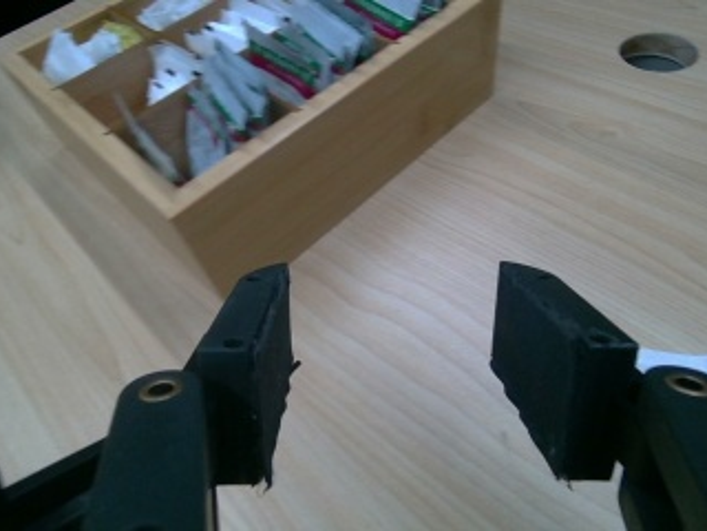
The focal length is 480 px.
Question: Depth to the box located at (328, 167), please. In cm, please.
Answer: 24.9 cm.

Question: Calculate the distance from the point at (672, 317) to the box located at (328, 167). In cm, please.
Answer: 17.9 cm.

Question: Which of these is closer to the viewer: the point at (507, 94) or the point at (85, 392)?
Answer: The point at (85, 392).

